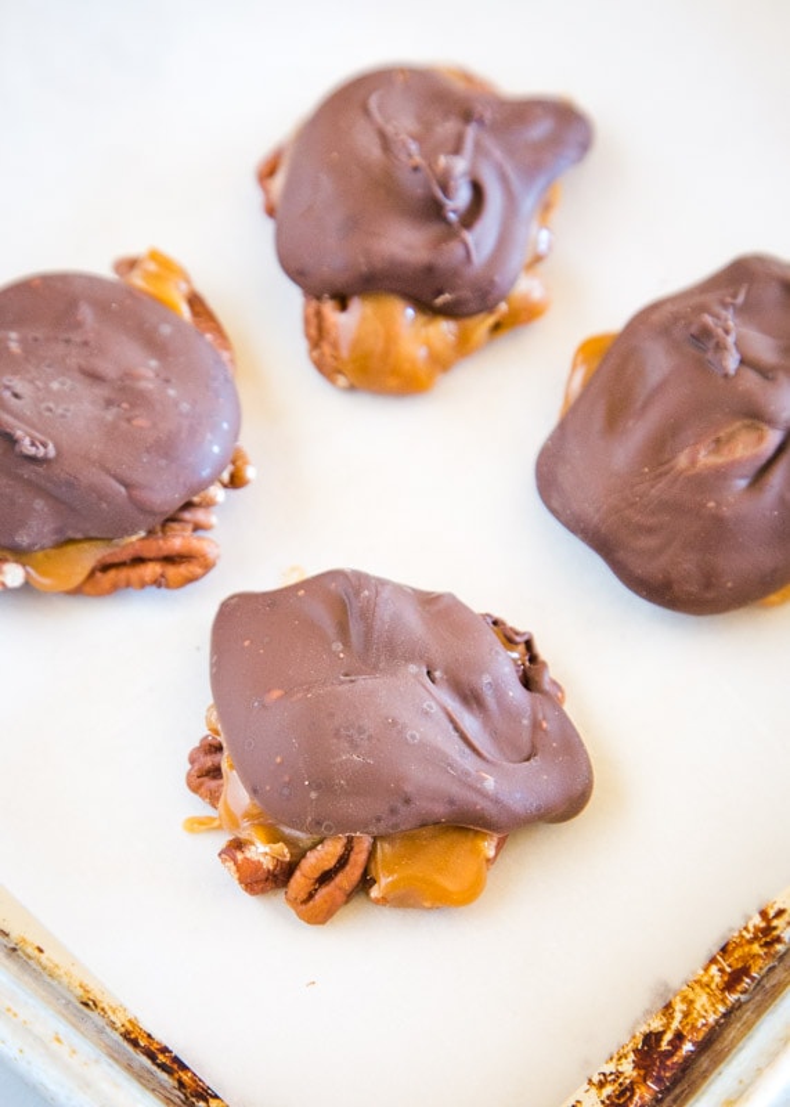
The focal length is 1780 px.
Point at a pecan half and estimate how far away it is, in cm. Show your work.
Location: (151, 563)
Edges: (74, 590), (217, 548)
Apparent span = sqrt((217 - 74)**2 + (590 - 548)**2) = 149 px
Real span ~ 2.7 cm
Depth = focal length * real span / apparent span = 1780 * 2.7 / 149 = 32.3 cm
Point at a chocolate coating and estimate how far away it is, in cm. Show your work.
Location: (386, 711)
Edges: (212, 656), (591, 778)
Apparent span = sqrt((591 - 212)**2 + (778 - 656)**2) = 398 px
Real span ~ 6.5 cm
Depth = focal length * real span / apparent span = 1780 * 6.5 / 398 = 29.1 cm
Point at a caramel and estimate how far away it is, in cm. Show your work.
Location: (392, 855)
Edges: (187, 819), (483, 880)
Apparent span = sqrt((483 - 187)**2 + (880 - 819)**2) = 302 px
Real span ~ 5.0 cm
Depth = focal length * real span / apparent span = 1780 * 5.0 / 302 = 29.5 cm
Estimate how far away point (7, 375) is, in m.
0.30
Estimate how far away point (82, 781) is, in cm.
30.7
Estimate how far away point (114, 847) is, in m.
0.30
